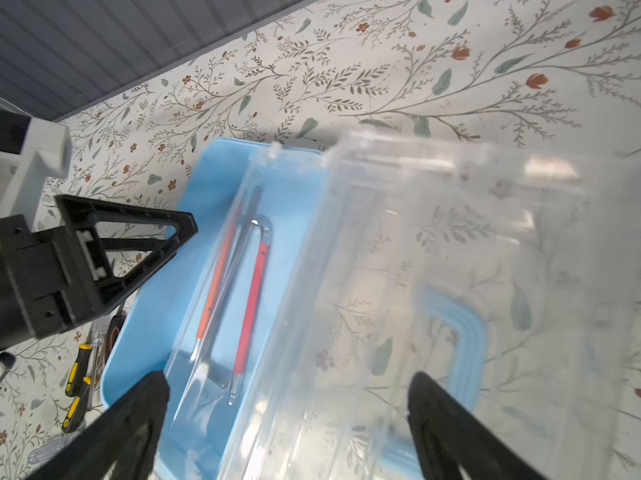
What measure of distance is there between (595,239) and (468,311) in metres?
0.099

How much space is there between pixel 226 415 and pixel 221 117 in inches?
14.29

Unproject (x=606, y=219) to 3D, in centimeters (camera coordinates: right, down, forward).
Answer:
(20.6, -1.5, 22.5)

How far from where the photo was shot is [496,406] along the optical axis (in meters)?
0.212

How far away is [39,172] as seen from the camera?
163 mm

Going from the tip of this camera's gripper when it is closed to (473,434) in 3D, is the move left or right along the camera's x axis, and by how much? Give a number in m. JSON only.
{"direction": "right", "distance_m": 0.051}

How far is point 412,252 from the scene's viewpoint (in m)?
0.257

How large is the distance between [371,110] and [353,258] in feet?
0.530

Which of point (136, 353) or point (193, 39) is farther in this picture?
point (193, 39)

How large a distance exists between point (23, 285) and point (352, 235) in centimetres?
24.3

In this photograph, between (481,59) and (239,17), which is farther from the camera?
(239,17)

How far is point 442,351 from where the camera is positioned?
230 mm

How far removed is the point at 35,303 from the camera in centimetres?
12.5

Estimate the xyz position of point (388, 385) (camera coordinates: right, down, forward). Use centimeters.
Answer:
(5.4, 11.2, 23.4)

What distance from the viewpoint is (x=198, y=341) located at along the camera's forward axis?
282mm

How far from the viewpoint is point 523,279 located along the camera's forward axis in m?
0.229

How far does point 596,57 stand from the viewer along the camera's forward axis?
258 millimetres

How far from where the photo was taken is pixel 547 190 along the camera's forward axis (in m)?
0.241

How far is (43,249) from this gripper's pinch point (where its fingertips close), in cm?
15.1

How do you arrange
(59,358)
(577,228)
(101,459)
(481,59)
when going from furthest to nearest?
(59,358), (481,59), (577,228), (101,459)

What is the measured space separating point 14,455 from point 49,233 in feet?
1.444

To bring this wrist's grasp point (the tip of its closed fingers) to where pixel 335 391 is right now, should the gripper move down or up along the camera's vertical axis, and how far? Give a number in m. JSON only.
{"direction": "down", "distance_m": 0.075}

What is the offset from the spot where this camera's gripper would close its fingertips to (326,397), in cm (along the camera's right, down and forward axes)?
(1.7, 8.2, 14.8)

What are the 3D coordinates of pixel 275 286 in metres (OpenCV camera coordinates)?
(-0.049, 0.046, 0.283)

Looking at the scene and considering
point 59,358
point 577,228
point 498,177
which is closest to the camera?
point 577,228

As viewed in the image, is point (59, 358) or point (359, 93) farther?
point (59, 358)
